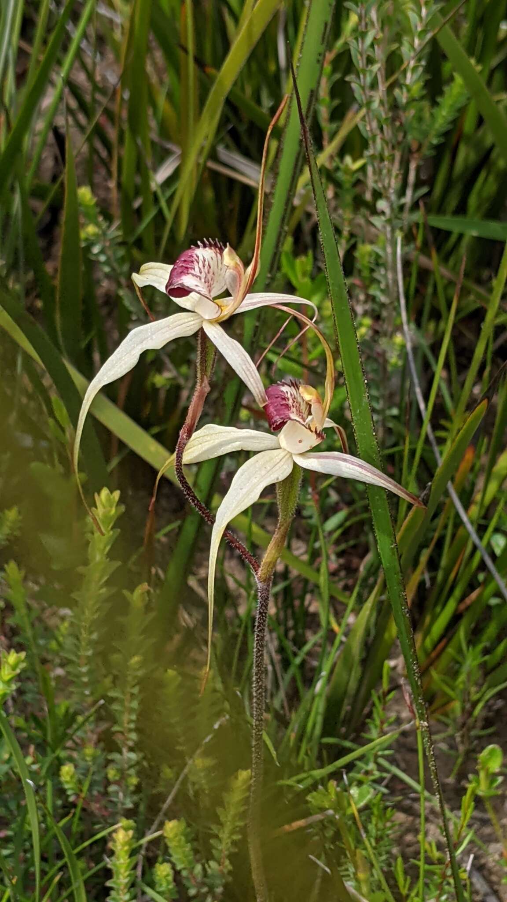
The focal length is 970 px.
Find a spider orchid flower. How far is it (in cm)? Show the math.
Pixel: (198, 308)
Edge pixels: (74, 468), (282, 103)
Span in pixels = sqrt((282 - 74)^2 + (468 - 103)^2) = 420 px
True span: about 9.3 cm
Depth = focal length * true span / span in pixels = 970 * 9.3 / 420 = 21.5 cm
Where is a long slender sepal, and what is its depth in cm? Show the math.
Pixel: (239, 502)
Edge pixels: (207, 672), (266, 452)
Span in pixels = sqrt((266 - 207)^2 + (672 - 452)^2) = 228 px
True span: about 4.8 cm
Depth = focal length * true span / span in pixels = 970 * 4.8 / 228 = 20.4 cm
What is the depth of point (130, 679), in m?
0.282
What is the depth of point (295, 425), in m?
0.211
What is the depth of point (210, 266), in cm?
21.5
